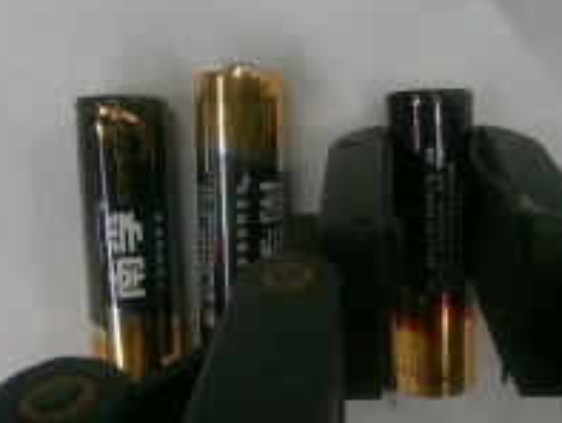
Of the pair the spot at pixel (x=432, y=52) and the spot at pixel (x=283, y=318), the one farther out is the spot at pixel (x=432, y=52).
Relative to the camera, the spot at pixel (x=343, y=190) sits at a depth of 3.1 inches.
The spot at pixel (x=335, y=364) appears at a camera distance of 2.3 inches.
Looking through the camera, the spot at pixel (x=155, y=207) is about 4.0 inches away.
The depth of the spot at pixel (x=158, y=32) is 4.2 inches.
